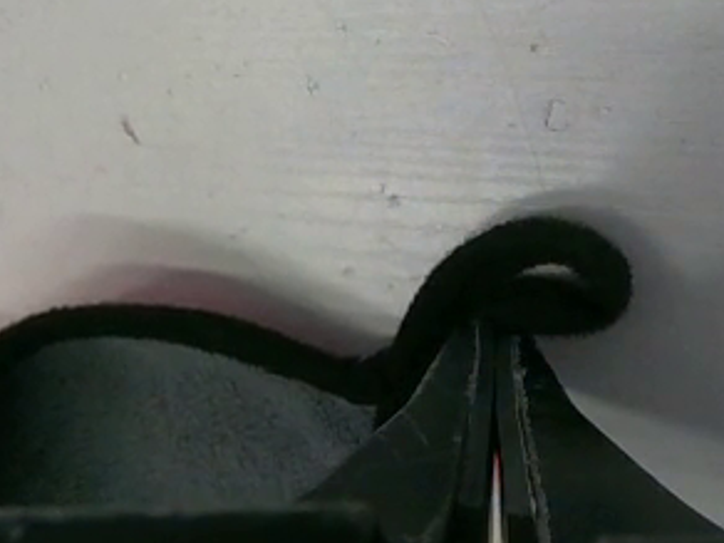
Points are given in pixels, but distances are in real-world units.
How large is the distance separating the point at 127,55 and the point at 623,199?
8.4 cm

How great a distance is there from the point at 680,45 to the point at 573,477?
2.31 inches

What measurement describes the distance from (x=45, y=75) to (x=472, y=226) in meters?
0.081

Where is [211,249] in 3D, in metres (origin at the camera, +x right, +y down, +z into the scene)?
(-0.025, -0.004, 0.172)

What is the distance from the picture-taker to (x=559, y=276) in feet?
0.455

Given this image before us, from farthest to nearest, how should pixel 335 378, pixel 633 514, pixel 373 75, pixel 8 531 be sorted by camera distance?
pixel 335 378 → pixel 373 75 → pixel 633 514 → pixel 8 531

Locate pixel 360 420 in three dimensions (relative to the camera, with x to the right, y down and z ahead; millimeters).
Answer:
(0, 25, 166)

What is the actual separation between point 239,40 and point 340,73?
0.058 ft

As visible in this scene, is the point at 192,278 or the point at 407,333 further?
the point at 192,278

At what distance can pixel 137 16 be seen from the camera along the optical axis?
0.159m

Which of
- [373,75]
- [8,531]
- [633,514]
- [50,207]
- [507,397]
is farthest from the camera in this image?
[50,207]

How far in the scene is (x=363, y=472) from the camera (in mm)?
92

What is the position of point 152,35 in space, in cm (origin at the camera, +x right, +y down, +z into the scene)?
(-3.3, -3.7, 15.9)

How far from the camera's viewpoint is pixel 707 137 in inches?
4.73

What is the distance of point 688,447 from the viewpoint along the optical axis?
14.1 cm

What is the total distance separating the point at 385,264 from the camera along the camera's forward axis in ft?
0.508

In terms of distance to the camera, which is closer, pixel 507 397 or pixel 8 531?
pixel 8 531

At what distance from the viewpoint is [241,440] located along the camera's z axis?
0.601ft

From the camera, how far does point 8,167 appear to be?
18.9 centimetres

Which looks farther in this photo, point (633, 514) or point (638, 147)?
point (638, 147)

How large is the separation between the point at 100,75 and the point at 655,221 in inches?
3.74

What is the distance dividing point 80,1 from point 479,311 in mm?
82

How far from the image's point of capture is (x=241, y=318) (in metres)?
0.175
